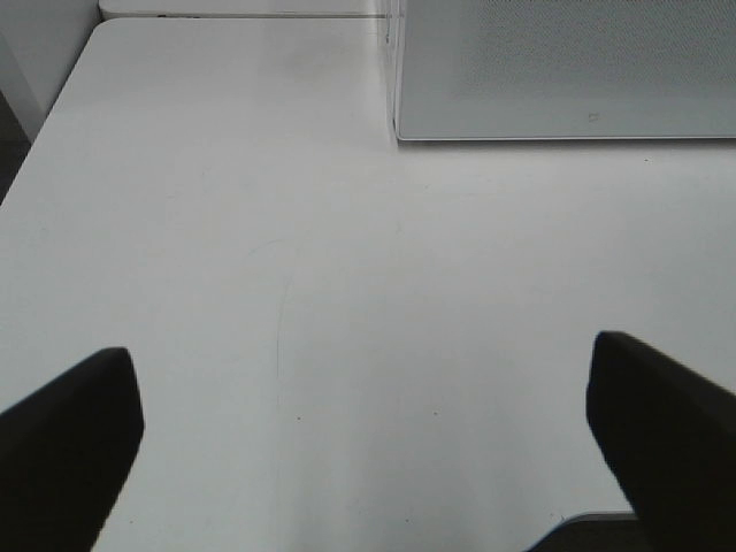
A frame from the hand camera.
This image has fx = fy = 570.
Find the distance between the spot at (86, 365) and the camera.
10.7 cm
So how far away from us is the spot at (588, 473) in this picture?
36.2 cm
How far are the spot at (193, 411) and the spot at (442, 419) from each other?
16.9 cm
How far off is the spot at (442, 419) from whoever took this picture?
38.4 cm
What's the front-to-back distance from the spot at (193, 411) to the spot at (606, 108), relative to the camera?
14.1 cm
how far is it the spot at (588, 473) to the spot at (421, 219)
23.9 cm
Say the depth of the spot at (184, 304).
44.5 cm
